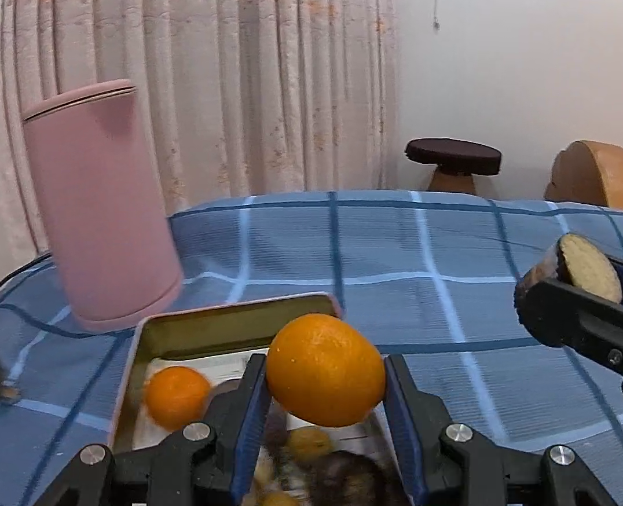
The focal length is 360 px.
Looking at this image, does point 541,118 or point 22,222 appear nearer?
point 22,222

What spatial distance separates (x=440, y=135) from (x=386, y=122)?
451 millimetres

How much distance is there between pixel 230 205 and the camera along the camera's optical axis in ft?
1.416

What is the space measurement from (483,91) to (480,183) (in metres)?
0.695

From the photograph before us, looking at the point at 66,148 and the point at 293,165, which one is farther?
the point at 293,165

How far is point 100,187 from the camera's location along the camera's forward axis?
26.5 centimetres

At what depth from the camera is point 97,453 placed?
62 millimetres

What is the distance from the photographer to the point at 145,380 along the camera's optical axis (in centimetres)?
23.2

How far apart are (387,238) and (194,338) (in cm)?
24.0

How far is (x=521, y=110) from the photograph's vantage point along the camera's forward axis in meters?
2.050

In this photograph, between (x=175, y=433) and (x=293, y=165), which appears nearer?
(x=175, y=433)

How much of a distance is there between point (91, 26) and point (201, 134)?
0.560m

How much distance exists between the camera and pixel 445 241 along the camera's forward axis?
1.297ft

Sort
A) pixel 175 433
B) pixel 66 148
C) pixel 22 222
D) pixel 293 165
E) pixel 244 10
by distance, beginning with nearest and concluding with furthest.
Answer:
pixel 175 433, pixel 66 148, pixel 22 222, pixel 244 10, pixel 293 165

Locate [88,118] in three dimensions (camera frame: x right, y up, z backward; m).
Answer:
(-0.183, 0.112, -0.235)

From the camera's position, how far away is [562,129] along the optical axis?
193.6cm

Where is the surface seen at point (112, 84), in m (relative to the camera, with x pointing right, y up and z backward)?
(-0.172, 0.146, -0.247)

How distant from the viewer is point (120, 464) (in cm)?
6.5

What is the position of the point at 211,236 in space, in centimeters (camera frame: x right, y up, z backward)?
(-12.1, 2.1, -41.8)

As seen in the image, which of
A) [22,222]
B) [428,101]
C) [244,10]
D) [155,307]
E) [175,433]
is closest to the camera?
[175,433]

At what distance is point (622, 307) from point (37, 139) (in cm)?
37.8

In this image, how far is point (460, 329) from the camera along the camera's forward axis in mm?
290

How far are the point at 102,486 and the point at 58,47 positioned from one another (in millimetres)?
1018
